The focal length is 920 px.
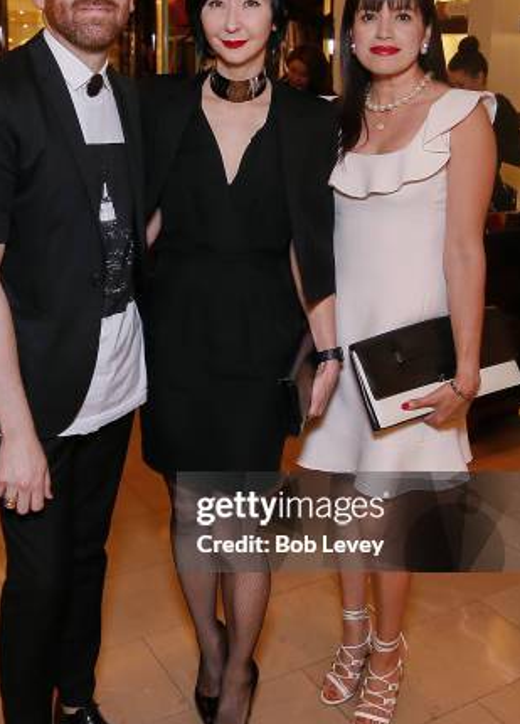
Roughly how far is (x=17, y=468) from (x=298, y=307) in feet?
2.08

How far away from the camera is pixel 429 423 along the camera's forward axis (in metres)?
1.92

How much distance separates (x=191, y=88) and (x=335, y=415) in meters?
0.74

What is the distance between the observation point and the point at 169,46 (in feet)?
22.1

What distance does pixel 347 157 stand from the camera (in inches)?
72.4

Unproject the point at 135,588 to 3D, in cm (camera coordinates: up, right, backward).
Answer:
(-65, -36, -263)

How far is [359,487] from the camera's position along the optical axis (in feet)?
6.53

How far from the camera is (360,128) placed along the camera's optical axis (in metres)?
1.87

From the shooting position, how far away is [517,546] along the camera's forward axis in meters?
2.91

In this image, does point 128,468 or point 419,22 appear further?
point 128,468

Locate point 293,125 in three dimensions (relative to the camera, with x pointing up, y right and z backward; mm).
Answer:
(439, 62, -1711)

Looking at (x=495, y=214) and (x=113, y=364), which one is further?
(x=495, y=214)

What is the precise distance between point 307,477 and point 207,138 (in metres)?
1.87

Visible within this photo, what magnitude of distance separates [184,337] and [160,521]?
1.44m

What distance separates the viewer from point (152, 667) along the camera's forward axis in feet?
7.50

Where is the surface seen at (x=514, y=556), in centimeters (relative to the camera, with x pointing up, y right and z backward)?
(-59, 77, -285)

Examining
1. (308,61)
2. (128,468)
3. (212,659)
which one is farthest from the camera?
(308,61)

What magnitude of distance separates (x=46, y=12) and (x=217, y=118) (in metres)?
0.36

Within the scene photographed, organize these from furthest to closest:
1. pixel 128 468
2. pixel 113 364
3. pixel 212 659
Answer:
pixel 128 468 → pixel 212 659 → pixel 113 364

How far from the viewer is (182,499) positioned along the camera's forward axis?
1898mm

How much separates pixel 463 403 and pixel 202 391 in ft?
1.83

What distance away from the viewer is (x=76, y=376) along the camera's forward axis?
1573 millimetres

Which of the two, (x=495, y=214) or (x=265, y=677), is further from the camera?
(x=495, y=214)
